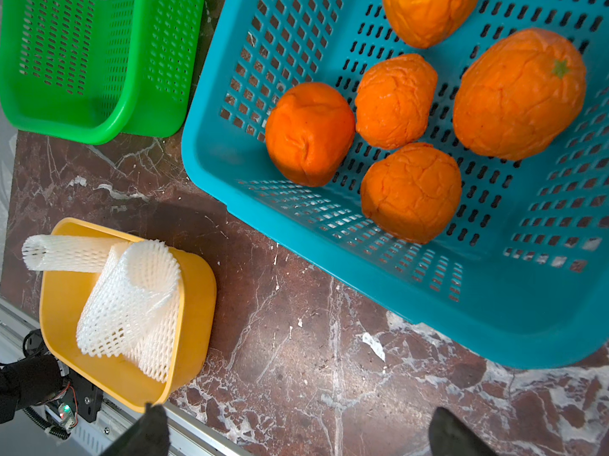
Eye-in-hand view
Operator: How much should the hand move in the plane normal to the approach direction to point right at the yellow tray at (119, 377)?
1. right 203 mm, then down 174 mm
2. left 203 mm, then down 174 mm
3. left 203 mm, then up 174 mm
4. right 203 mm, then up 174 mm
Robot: 2
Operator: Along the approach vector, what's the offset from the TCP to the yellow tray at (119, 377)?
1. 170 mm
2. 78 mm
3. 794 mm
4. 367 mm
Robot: 1
